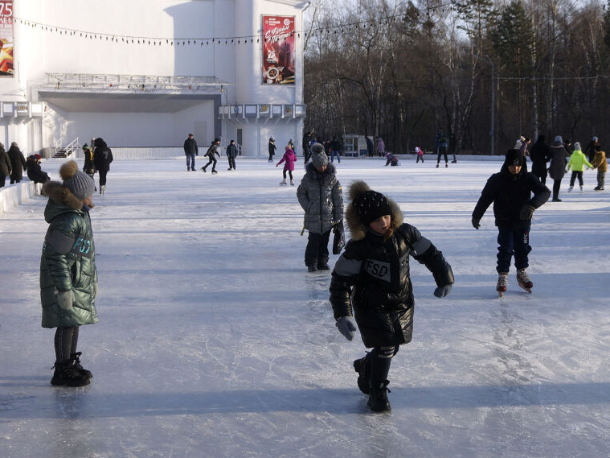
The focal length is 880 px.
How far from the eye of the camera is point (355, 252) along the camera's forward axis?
452 cm

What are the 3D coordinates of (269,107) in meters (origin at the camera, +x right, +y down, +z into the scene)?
(-2.39, -8.34, 61.29)

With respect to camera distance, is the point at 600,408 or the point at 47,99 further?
the point at 47,99

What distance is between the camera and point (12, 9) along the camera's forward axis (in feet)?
190

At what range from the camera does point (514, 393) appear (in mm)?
5060

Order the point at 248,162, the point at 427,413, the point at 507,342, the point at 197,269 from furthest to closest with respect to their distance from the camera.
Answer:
the point at 248,162
the point at 197,269
the point at 507,342
the point at 427,413

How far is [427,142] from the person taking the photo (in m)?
72.1

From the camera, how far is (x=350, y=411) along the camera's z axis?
4.77 meters

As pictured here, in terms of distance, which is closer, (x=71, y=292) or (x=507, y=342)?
(x=71, y=292)

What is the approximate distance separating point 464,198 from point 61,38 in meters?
47.6

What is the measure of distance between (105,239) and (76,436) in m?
8.64

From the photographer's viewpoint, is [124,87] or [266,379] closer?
[266,379]

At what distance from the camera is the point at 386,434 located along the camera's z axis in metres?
4.39

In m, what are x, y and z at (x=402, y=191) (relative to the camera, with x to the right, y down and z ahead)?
(2.42, -0.92, 21.81)

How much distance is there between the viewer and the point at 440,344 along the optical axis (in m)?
6.33

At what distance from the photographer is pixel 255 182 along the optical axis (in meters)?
27.0

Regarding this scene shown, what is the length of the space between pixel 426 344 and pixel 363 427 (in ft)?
6.27

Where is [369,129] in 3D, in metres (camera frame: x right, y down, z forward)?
(5.40, -8.35, 73.96)

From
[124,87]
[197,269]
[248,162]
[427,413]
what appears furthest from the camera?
[124,87]

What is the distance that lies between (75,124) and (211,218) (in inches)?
1999

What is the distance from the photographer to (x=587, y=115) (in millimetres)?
61064

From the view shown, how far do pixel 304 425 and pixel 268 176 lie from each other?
26.6 metres

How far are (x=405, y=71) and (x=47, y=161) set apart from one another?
2651 cm
